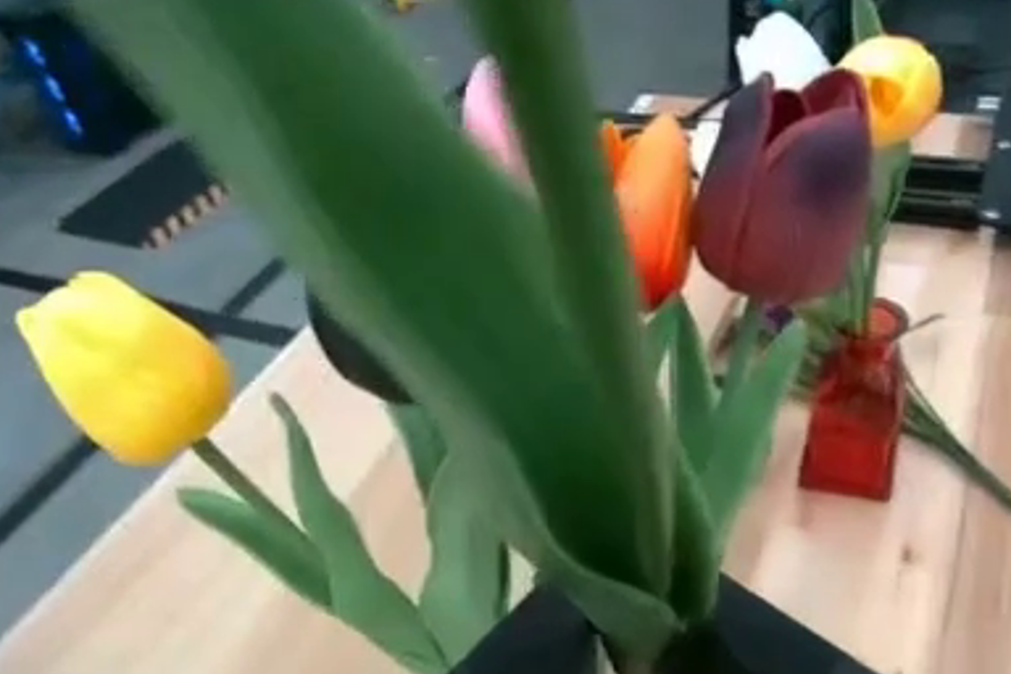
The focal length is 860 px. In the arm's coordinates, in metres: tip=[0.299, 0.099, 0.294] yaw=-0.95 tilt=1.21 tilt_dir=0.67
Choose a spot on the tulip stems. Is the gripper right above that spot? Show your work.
Tulip stems: pixel (633, 527)
Going straight down, the gripper lands at: (634, 591)
Gap right in the image ≈ 0.000 m
Gap up in the image ≈ -0.009 m, after correcting for the viewing angle (in raw pixels, the point is above the landing spot)
Image right, in the arm's axes = (cos(yaw), sin(yaw)) = (cos(-0.95), sin(-0.95)) = (0.582, -0.813)
Image up, in the arm's axes = (-sin(yaw), cos(yaw)) = (0.813, 0.582)
Move = gap right × image right + gap up × image up = 0.000 × (0.582, -0.813) + (-0.009) × (0.813, 0.582) = (-0.007, -0.005) m
New position = tip + move = (0.299, 0.099) + (-0.007, -0.005) = (0.292, 0.094) m
Distance to move = √((-0.007)² + (-0.005)²) = 0.009 m
Lined up (within 0.02 m)? 0.009 < 0.02, so yes
